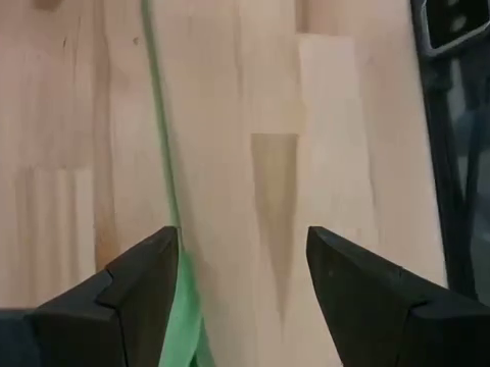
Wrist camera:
side offset from the fingertips to the stem at (164, 153) (centimetres; use signs: + is left) ... 4.1
the stem at (164, 153) offset from the fingertips along pointing direction (centimetres) ... 9.7
